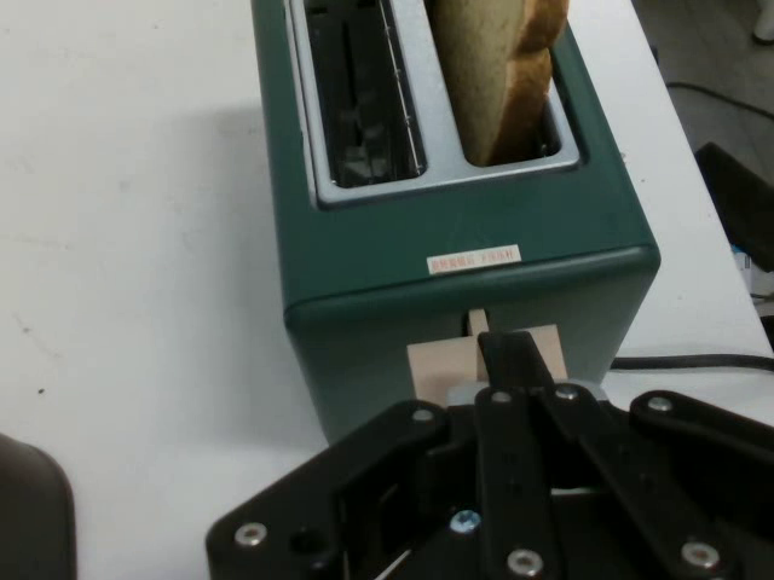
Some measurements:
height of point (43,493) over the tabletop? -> 1.3 inches
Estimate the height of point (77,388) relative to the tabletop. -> 0.0 inches
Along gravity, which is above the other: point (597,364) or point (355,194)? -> point (355,194)
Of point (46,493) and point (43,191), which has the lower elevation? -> point (43,191)
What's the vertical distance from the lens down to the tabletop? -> 14.5 inches
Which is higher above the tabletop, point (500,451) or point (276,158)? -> point (500,451)
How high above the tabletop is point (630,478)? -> 10.0 inches
